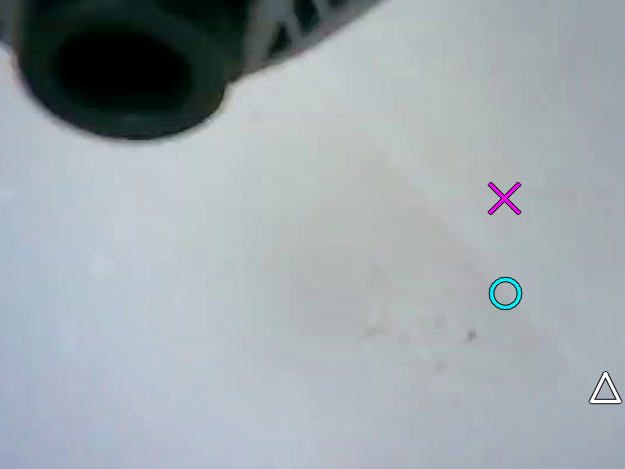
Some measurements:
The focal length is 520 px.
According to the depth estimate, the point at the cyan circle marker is twenty-two centimetres from the camera.
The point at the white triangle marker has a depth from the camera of twenty-one centimetres.
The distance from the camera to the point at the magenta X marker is twenty-one centimetres.
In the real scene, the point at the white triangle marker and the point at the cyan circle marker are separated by six centimetres, point to point.
